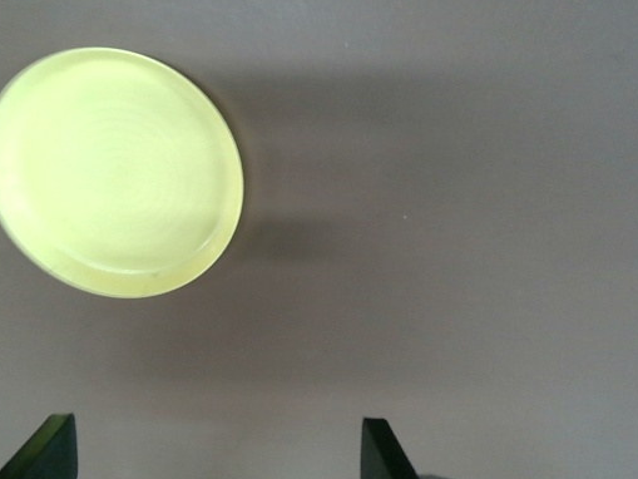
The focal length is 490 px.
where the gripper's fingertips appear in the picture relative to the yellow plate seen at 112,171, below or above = Below.
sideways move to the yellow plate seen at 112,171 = Left by 9.3 cm.
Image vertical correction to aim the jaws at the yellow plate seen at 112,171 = Up.
